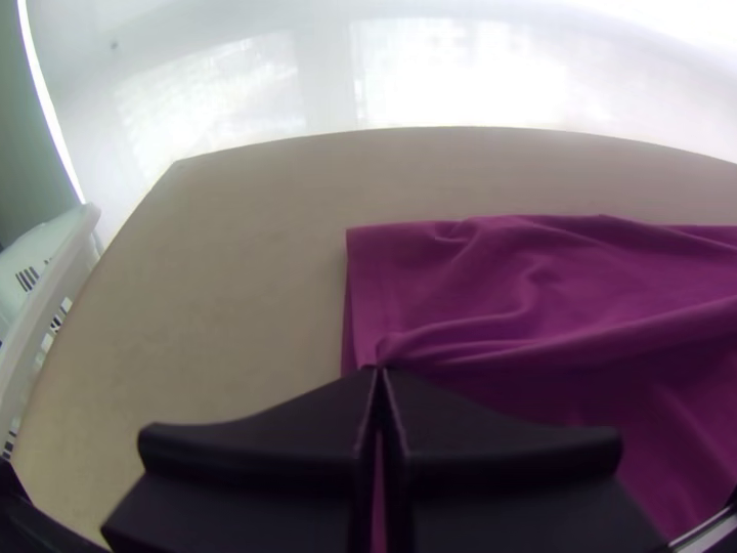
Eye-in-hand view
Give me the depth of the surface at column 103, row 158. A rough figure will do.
0.50 m.
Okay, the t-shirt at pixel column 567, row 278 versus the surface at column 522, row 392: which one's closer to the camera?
The surface at column 522, row 392 is closer to the camera.
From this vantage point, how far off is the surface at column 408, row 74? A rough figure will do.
0.44 m, roughly.
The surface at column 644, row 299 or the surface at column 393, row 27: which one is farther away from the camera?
Probably the surface at column 393, row 27.
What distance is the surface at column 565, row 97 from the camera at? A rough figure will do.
It's 0.44 m away.
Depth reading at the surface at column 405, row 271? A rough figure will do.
About 0.20 m from the camera.
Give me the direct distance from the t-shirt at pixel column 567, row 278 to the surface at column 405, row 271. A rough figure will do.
0.10 m
